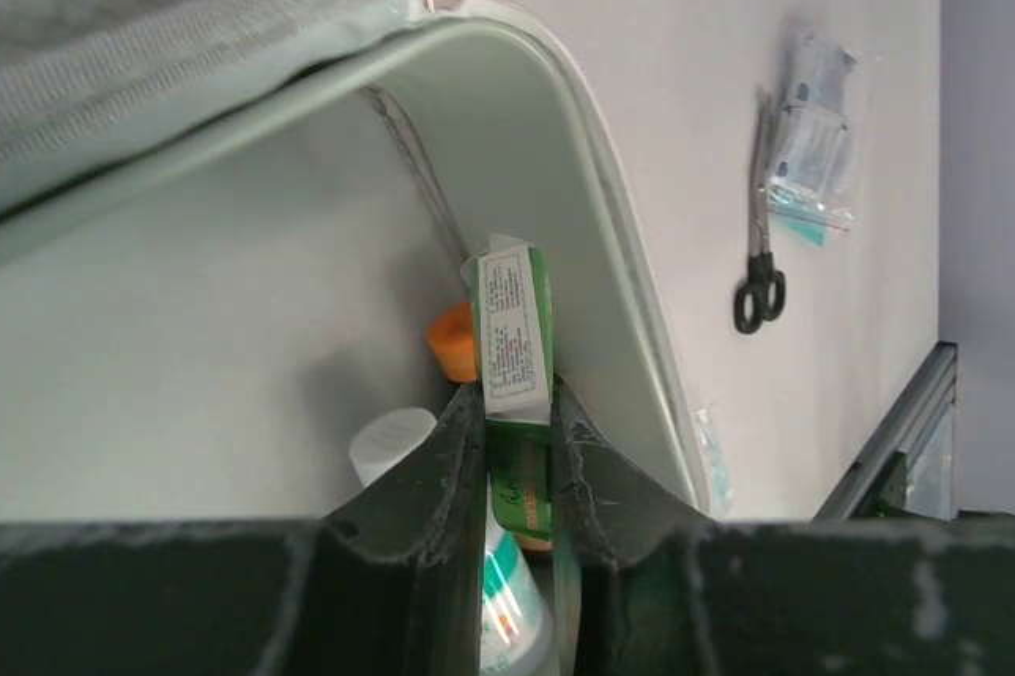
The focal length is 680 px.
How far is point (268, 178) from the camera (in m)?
0.199
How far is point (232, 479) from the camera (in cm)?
20.1
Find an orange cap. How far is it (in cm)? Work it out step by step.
Pixel: (451, 330)
Endpoints: (448, 310), (455, 381)
Size in the image = sqrt((455 - 448)^2 + (381 - 310)^2) = 71 px
Real size ≈ 2.5 cm
Distance from the camera = focal length * real size / size in the image = 680 * 2.5 / 71 = 23.9 cm
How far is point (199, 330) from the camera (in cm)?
18.9
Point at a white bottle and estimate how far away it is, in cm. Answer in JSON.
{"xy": [516, 618], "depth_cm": 22.9}
